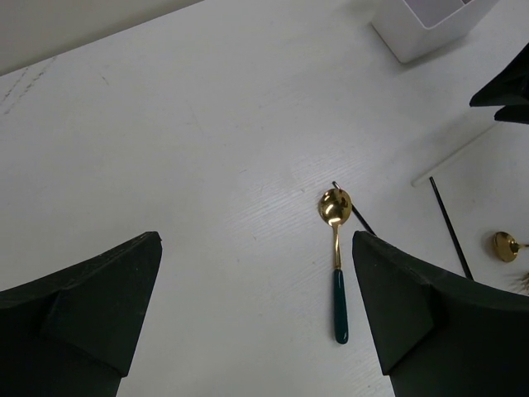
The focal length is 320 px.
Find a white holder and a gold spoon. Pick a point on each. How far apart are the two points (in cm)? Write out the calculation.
White holder: at (414, 28), depth: about 43.1 cm
Gold spoon: at (335, 206), depth: about 41.3 cm
Difference in the image plane: about 26.4 cm
Depth difference = 43.1 - 41.3 = 1.8 cm
Distance = sqrt(difference in the image plane^2 + depth difference^2) = sqrt(26.4^2 + 1.8^2) = 26.5 cm
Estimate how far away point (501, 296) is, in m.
0.072
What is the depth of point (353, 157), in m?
0.441
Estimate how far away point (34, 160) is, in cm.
40.7
